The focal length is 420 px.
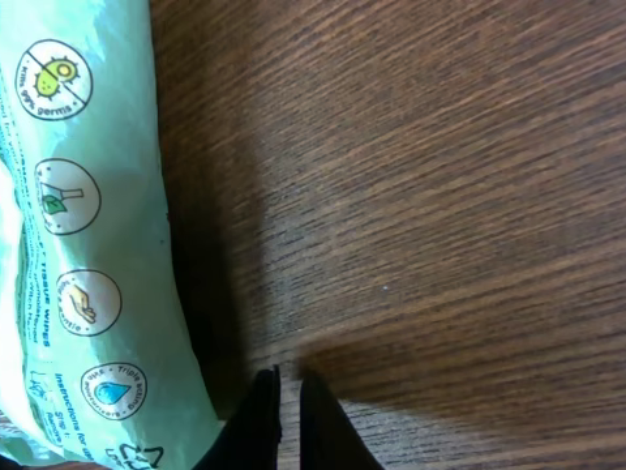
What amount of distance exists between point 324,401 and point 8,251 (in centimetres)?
6.9

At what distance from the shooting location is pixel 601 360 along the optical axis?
0.079 m

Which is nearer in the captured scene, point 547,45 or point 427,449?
point 547,45

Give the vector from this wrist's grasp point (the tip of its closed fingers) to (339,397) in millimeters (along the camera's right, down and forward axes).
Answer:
(12, 3, 4)

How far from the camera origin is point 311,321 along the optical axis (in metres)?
0.097

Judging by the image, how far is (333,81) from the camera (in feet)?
0.276

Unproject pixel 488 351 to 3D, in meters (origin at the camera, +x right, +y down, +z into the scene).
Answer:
(0.034, 0.023, 0.085)

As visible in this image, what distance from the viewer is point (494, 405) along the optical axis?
8.7 cm

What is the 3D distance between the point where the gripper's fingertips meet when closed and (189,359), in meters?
0.023

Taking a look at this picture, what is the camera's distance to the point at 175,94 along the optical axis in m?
0.096

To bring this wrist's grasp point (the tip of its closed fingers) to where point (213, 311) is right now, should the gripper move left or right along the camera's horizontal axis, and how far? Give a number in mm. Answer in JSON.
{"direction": "left", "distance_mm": 20}

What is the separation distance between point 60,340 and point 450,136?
83 millimetres

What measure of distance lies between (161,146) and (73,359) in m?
0.051

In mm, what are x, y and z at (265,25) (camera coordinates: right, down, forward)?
(-10, -43, 86)

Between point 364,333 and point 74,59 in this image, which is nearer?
point 74,59

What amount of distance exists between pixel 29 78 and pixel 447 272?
0.084 meters

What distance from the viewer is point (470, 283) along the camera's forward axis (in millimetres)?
84

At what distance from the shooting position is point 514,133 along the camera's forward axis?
0.076m

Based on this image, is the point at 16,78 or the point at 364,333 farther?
the point at 364,333

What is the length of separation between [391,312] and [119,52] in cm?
7.3

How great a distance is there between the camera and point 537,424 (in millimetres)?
85

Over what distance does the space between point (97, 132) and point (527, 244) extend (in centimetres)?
8.0

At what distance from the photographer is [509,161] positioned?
0.253ft

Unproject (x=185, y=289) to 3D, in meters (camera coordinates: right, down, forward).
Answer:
(-0.033, 0.014, 0.107)
